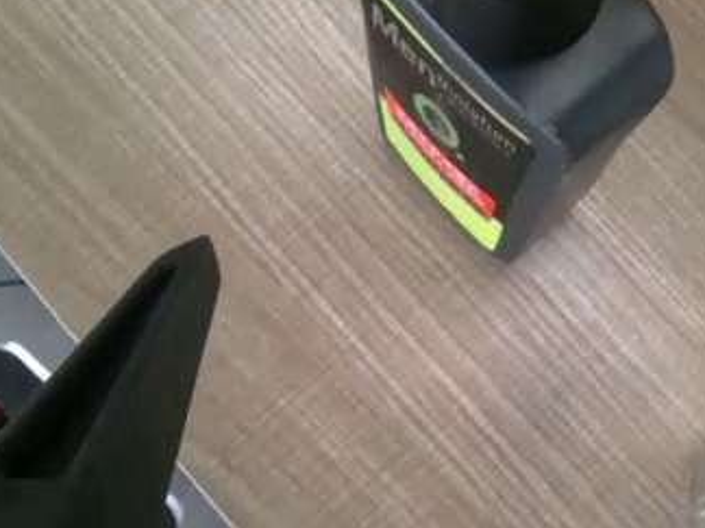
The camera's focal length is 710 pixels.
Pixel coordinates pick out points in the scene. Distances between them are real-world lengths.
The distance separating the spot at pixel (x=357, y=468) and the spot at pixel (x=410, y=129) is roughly 10.3 cm.
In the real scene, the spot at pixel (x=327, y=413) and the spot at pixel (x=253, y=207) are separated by 7.1 cm, point to point.
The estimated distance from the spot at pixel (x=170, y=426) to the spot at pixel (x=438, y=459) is 12.5 cm.
